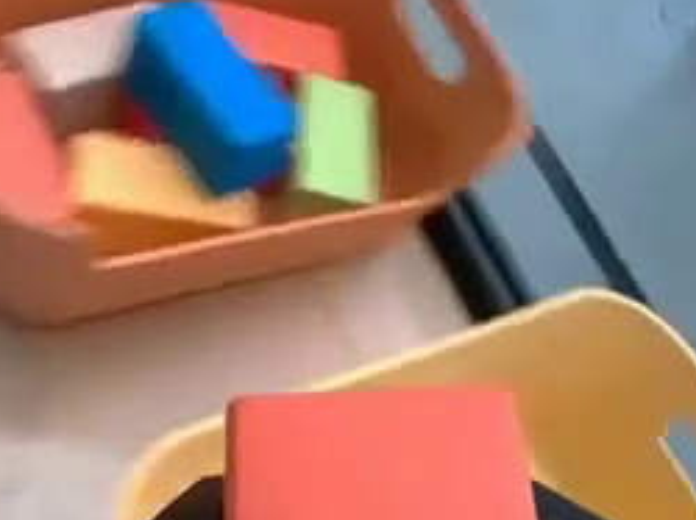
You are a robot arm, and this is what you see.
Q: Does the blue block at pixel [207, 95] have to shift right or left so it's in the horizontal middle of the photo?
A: Right.
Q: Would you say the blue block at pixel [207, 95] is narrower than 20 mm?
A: Nope.
